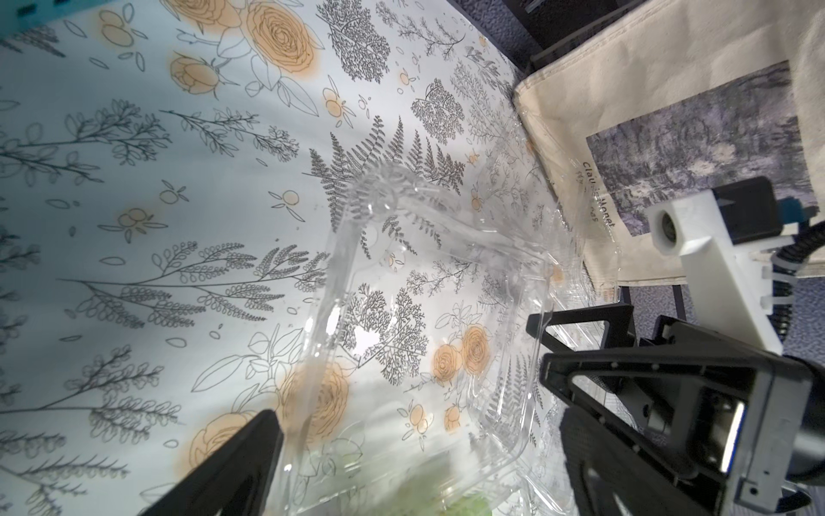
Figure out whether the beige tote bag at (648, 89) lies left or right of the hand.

right

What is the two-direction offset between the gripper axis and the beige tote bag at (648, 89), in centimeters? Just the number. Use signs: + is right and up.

(24.6, 9.7)

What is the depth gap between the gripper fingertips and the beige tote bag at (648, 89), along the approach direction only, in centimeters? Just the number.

28.6

